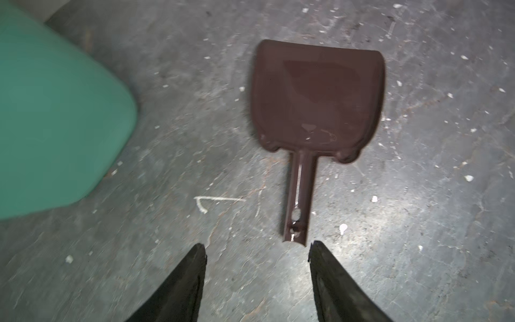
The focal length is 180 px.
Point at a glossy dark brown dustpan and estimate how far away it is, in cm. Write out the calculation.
Location: (319, 87)
Endpoints: (301, 243), (322, 46)
Size in pixels = sqrt((322 - 301)^2 + (243 - 46)^2) = 198 px
Actual size ≈ 24.5 cm
Depth = focal length * actual size / size in pixels = 180 * 24.5 / 198 = 22.3 cm
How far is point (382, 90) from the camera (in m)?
0.232
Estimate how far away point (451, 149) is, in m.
0.222
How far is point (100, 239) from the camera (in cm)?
25.4
